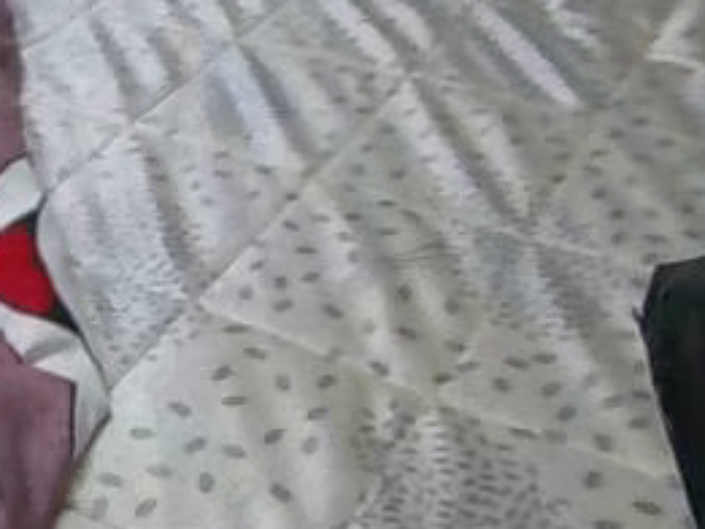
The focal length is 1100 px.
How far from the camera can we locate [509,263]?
0.459m

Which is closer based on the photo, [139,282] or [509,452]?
[509,452]

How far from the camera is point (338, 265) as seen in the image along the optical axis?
1.474 feet

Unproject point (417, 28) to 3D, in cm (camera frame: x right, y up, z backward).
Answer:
(3.5, 13.1, -61.1)

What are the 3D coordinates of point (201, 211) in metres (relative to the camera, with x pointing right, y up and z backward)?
(-0.066, 0.023, -0.471)

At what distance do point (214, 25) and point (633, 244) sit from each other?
264mm

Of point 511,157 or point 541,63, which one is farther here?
point 541,63

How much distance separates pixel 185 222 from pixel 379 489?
159 millimetres

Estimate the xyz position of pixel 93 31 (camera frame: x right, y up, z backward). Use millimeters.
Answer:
(-143, 130, -592)

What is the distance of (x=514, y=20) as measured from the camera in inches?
24.59

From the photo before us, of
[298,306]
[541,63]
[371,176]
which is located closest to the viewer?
[298,306]

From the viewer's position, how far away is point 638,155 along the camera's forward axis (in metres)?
0.523

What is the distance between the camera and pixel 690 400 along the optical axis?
10.1 centimetres

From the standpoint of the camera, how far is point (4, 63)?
1.743 ft

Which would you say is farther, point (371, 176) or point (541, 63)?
point (541, 63)

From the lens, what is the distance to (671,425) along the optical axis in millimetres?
107

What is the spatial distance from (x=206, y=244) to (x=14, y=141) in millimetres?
99

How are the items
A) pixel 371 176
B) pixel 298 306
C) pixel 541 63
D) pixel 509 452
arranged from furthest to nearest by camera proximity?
pixel 541 63
pixel 371 176
pixel 298 306
pixel 509 452

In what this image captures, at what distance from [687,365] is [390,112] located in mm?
450

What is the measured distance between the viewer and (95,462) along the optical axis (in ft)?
1.179

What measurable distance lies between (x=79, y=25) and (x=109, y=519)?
0.341 meters

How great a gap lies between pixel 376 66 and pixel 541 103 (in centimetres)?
8.6

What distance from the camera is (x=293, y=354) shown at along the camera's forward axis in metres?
0.407
